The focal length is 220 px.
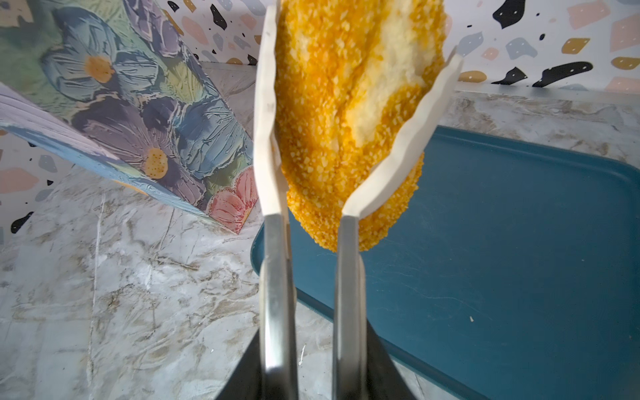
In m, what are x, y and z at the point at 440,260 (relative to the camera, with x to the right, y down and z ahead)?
(0.136, 0.063, 0.243)

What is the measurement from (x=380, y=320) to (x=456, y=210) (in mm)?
146

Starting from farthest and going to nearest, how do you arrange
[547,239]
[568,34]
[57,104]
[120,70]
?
[568,34], [547,239], [120,70], [57,104]

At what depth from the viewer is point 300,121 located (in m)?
0.099

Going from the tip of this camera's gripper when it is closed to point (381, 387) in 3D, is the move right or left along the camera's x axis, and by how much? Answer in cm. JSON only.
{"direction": "right", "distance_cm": 1.7}

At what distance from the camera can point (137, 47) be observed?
6.73 inches

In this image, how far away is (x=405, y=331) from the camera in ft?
0.741

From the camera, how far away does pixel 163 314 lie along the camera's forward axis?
30.0 cm

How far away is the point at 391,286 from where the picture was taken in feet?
0.801

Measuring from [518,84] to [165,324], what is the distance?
60.0cm

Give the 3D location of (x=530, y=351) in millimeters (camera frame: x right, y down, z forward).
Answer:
(191, 127, 198)

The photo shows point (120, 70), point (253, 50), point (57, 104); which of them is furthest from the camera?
point (253, 50)

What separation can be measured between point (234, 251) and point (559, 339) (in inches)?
13.88

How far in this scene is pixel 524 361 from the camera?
0.197 meters

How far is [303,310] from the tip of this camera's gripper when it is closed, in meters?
0.183

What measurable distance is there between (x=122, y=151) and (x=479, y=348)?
0.346m

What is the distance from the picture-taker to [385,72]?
0.293 feet

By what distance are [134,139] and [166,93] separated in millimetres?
48

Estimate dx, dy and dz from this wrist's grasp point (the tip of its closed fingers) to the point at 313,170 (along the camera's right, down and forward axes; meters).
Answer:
(0.000, -0.062, 0.009)

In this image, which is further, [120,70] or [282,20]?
[120,70]

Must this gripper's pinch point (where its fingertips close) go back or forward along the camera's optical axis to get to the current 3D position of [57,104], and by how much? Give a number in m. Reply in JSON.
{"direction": "forward", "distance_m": 0.046}

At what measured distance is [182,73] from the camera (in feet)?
0.652

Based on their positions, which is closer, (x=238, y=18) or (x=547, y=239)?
(x=547, y=239)

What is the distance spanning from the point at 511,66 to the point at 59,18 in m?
0.492

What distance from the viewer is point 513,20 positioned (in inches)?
11.34

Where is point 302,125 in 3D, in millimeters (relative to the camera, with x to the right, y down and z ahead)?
(-6, -30, 100)

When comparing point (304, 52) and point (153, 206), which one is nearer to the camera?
point (304, 52)
